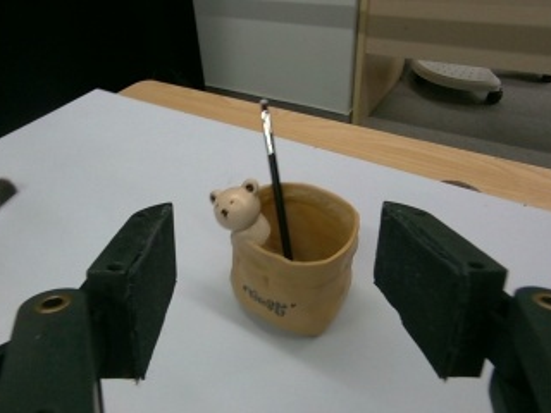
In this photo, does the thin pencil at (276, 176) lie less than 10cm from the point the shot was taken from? No
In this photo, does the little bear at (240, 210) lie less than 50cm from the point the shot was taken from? Yes
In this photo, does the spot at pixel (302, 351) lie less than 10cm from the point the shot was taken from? No
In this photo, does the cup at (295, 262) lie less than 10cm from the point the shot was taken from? No
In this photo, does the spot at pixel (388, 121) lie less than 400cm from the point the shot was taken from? Yes
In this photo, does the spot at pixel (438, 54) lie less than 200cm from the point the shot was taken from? Yes
